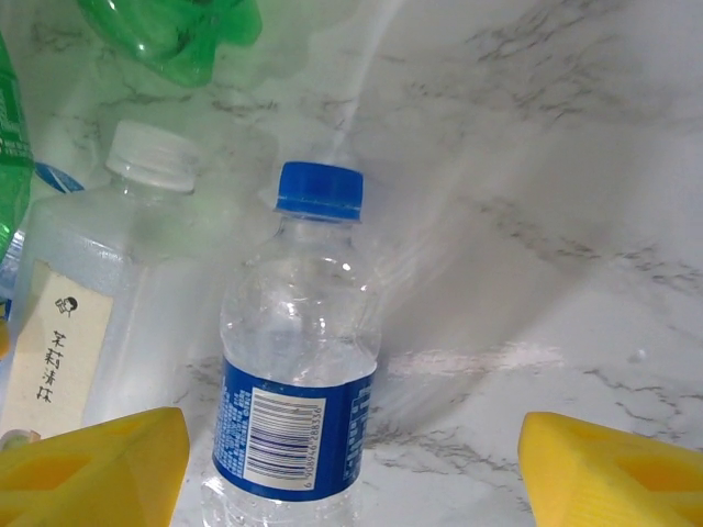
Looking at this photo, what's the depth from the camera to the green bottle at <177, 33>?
5.5 inches
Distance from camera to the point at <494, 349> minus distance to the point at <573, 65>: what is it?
0.9 inches
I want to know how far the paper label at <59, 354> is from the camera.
6.0 inches
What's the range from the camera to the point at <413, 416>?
7.4 inches
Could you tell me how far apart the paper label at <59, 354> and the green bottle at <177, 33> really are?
4.6 inches
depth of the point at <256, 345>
5.6 inches
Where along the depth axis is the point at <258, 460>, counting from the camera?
5.6 inches
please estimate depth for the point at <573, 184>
6.3 inches
